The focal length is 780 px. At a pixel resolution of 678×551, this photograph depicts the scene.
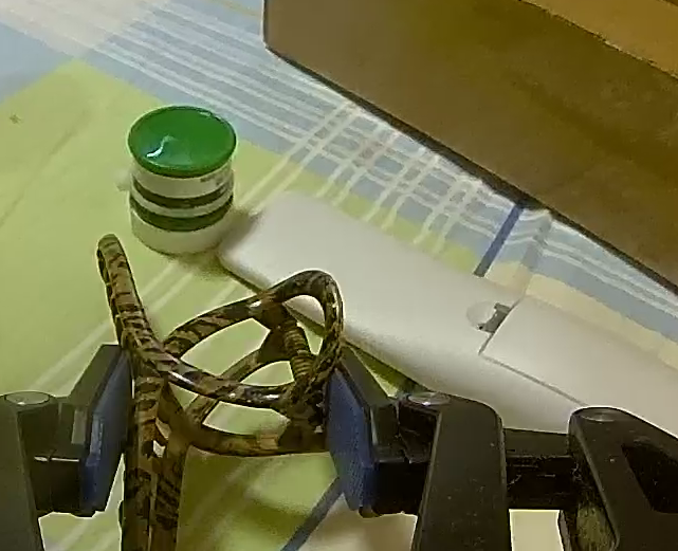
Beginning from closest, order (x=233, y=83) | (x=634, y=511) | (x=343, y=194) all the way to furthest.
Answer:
(x=634, y=511) < (x=343, y=194) < (x=233, y=83)

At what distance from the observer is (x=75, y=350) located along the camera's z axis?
7.74 inches

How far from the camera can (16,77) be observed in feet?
0.90

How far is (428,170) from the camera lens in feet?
0.88

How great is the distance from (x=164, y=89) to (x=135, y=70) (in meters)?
0.02

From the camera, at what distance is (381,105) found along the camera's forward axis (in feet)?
0.92

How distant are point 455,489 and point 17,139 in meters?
0.22

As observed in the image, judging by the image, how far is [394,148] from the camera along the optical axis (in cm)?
27.3

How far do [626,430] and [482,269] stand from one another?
151 mm

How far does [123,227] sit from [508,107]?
0.409ft

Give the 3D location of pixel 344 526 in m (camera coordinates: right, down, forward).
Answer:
(0.002, 0.057, 0.173)

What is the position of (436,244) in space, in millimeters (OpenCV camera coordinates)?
(30, -9, 243)

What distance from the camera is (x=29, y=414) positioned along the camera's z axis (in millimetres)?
91

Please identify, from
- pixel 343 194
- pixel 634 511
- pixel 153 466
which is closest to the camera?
pixel 634 511

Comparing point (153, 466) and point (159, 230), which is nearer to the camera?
point (153, 466)

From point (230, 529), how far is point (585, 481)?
0.342 ft

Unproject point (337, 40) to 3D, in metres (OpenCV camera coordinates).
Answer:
(0.001, -0.084, 0.278)

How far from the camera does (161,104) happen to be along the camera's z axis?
275mm

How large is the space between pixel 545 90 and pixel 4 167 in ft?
0.57

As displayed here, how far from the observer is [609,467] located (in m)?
0.08

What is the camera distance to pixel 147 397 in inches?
4.90

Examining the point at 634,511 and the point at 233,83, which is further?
the point at 233,83

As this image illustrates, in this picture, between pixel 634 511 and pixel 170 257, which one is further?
pixel 170 257
